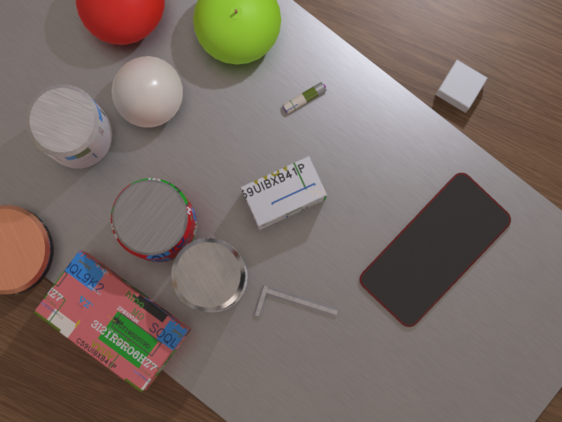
Query: Please tell me the depth of the box at pixel [112, 321] as seen from the camera.
Result: 4.9 feet.
Query: Along the viewing direction, how far away is the can at pixel [209, 275]?
Result: 4.7 feet.
Query: Depth to the point at [429, 285], please.
Result: 5.1 feet.
Query: Estimate how far from the lens the battery at pixel [304, 98] is.
Result: 5.1 feet.
Query: What's the depth to the ball at pixel [147, 91]?
Result: 5.0 feet.
Query: i need the depth for the point at [10, 22]
Result: 5.2 feet.
Query: Is the point at [61, 328] less than 3 feet away from where the picture was taken? Yes or no?
Result: No.
Query: How far would I have to move to get from the can at pixel [209, 275] to the ball at pixel [147, 91] in a straight line?
Result: 0.6 feet.
